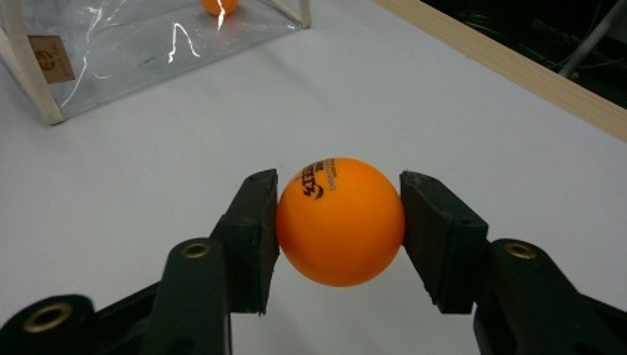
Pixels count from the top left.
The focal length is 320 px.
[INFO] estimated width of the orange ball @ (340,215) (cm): 3.5
